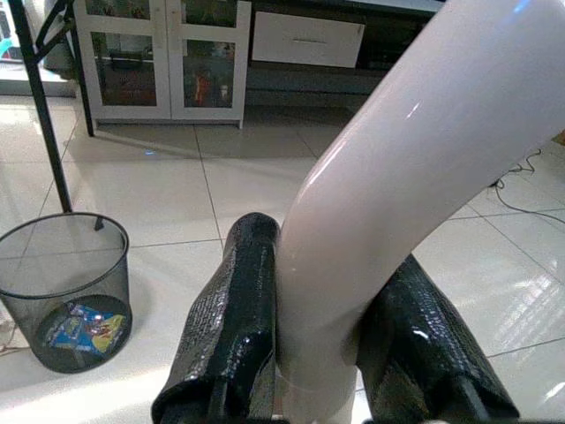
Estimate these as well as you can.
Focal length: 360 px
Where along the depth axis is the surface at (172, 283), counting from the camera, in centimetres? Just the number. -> 89.1
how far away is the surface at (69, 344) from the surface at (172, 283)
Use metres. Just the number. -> 0.270
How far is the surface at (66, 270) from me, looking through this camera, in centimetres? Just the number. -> 78.4
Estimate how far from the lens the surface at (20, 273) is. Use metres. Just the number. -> 0.711
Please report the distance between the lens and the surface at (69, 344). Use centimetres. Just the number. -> 65.8
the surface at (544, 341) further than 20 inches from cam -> yes
